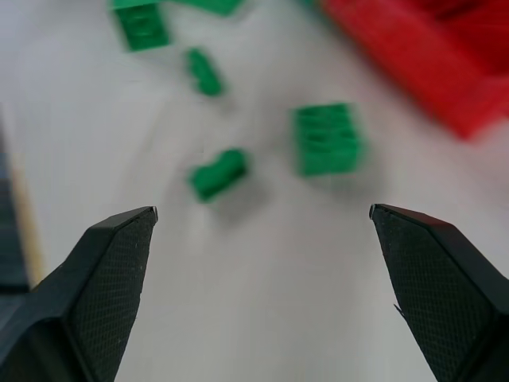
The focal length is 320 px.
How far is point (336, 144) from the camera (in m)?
0.161
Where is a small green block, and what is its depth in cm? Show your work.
Pixel: (211, 179)
Edge pixels: (194, 190), (245, 158)
Apparent span = sqrt((245 - 194)^2 + (190 - 158)^2) = 60 px
Physical span ≈ 3.2 cm
Depth = focal length * physical span / apparent span = 320 * 3.2 / 60 = 17.1 cm
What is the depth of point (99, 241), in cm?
7.0
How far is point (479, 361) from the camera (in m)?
0.059
